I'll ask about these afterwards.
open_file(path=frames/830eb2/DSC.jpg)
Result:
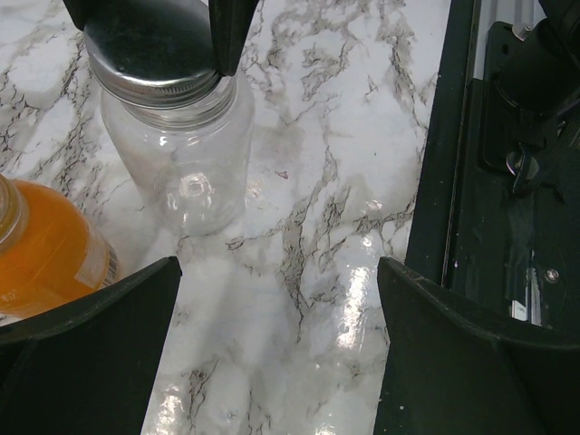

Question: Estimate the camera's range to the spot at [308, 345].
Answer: 234 mm

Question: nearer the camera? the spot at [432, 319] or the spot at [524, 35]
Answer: the spot at [432, 319]

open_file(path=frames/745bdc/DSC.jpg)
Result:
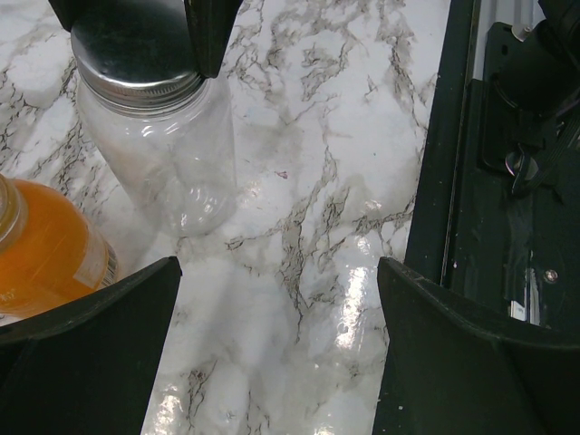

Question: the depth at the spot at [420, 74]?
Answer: 350 mm

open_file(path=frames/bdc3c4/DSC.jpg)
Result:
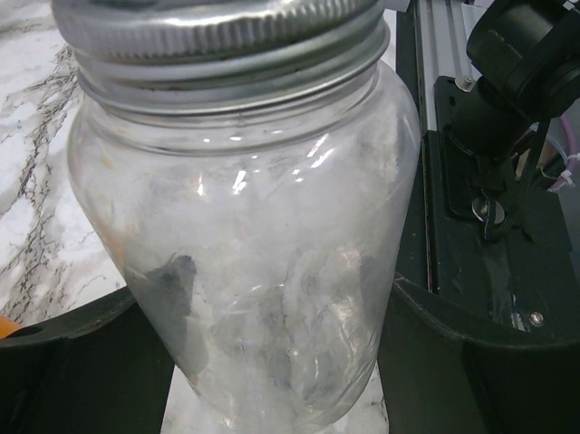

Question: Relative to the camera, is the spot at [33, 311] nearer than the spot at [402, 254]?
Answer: yes

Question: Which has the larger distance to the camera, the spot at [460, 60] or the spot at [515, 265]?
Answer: the spot at [460, 60]

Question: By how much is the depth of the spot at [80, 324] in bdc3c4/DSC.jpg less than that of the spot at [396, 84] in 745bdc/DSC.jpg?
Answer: 259 mm

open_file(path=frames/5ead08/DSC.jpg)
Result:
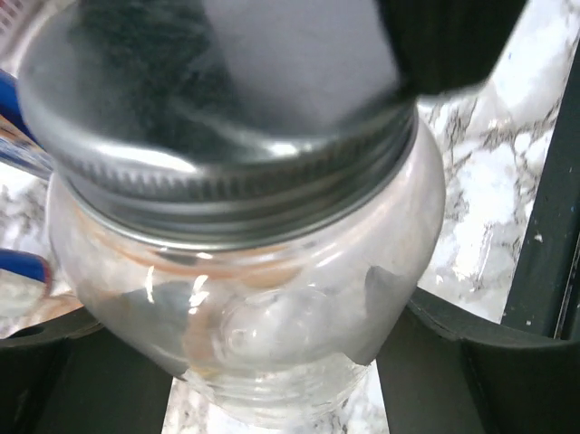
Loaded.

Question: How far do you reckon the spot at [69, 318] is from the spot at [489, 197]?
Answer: 251 mm

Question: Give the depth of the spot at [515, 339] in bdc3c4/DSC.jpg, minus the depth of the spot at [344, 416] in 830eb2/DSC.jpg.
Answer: -153 mm

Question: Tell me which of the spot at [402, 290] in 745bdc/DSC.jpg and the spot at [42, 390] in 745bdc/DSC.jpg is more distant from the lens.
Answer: the spot at [402, 290] in 745bdc/DSC.jpg

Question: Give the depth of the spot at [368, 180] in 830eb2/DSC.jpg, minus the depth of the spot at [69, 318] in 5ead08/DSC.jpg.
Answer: 205 mm

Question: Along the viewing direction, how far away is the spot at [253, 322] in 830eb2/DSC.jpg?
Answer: 235 mm

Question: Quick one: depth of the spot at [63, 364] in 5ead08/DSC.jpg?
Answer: 65 mm

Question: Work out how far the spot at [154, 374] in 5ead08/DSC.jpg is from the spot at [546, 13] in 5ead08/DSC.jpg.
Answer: 349 mm

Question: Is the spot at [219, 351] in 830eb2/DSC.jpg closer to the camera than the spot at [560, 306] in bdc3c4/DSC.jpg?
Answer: yes

